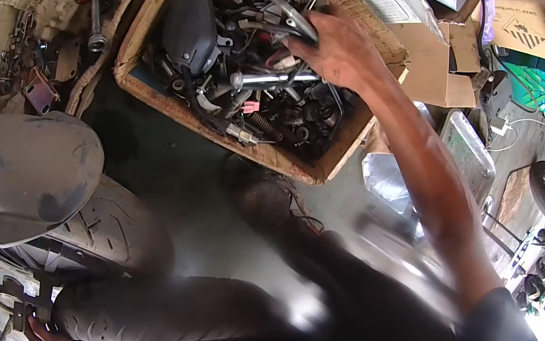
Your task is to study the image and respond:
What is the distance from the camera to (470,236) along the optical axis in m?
0.23

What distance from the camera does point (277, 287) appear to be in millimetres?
768

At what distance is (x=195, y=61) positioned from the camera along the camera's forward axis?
30.9 cm

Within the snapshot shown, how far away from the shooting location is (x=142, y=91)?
0.30 metres

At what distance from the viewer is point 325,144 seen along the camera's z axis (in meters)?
0.43

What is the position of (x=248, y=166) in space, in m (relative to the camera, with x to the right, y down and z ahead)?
(-0.045, -0.007, 0.484)

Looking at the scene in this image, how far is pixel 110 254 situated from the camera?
23.5cm

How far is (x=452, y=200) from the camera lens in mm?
242

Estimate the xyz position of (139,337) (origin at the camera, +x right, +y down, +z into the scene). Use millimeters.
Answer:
(-166, 206, 243)

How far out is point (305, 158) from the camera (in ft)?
1.45

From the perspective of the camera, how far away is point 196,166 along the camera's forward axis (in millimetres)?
458

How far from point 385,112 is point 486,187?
0.75m

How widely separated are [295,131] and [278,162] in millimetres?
77

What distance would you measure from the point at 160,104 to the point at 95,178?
0.15 metres

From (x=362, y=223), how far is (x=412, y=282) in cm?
35.8

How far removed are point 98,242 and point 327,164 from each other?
344 mm

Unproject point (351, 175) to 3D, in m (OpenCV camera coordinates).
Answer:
(0.175, 0.009, 0.558)
